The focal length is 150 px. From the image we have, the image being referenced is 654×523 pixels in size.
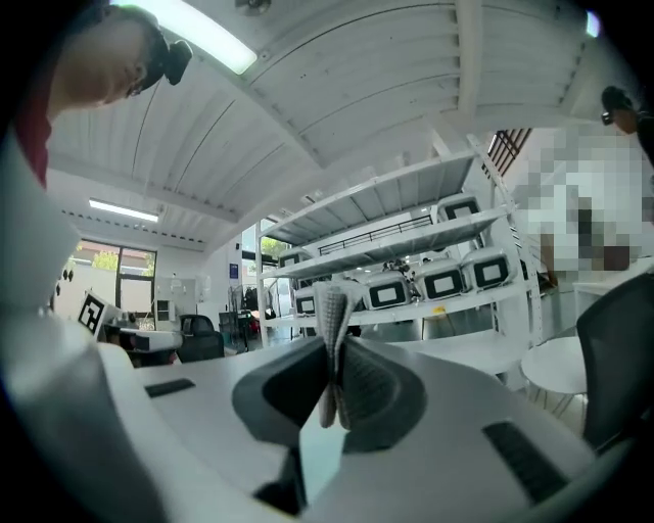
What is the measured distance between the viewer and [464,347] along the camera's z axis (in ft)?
2.615

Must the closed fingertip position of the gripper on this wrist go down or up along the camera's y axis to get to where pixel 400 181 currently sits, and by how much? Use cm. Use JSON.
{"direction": "up", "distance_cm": 59.7}

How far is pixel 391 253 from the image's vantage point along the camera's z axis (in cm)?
127.7

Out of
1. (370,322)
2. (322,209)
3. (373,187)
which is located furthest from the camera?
(322,209)

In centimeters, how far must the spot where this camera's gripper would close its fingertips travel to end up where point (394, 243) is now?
82.4

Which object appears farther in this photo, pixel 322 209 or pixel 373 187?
pixel 322 209

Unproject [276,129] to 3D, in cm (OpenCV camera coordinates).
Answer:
(-53.0, -122.9, 114.1)

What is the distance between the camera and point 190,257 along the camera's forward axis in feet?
9.807

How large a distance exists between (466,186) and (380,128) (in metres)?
1.154

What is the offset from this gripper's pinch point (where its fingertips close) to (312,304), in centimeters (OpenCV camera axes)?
(-16.4, 32.9, 114.0)

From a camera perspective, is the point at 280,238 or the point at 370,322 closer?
the point at 370,322

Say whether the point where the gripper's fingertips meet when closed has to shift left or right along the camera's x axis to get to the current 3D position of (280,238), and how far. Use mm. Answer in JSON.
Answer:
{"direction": "left", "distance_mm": 566}

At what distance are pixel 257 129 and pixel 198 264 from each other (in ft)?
11.615

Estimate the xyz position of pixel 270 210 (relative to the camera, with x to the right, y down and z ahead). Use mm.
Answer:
(-1028, -801, 2366)

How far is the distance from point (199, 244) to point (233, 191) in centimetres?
236.0

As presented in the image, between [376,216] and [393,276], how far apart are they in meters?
0.708

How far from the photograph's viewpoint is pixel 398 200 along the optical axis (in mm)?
1218

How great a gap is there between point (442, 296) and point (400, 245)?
0.441 m

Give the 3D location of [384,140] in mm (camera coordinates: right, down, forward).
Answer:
(613, -1402, 1489)

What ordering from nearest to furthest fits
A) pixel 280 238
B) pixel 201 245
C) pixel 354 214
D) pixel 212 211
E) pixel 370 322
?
pixel 370 322, pixel 354 214, pixel 280 238, pixel 212 211, pixel 201 245

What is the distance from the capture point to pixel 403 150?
1418mm

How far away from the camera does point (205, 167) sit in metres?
1.467

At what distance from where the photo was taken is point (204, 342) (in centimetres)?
90.7

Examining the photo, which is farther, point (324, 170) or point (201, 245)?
point (201, 245)

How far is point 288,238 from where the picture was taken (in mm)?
1691

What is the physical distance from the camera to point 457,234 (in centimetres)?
94.3

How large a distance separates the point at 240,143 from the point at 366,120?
4.692ft
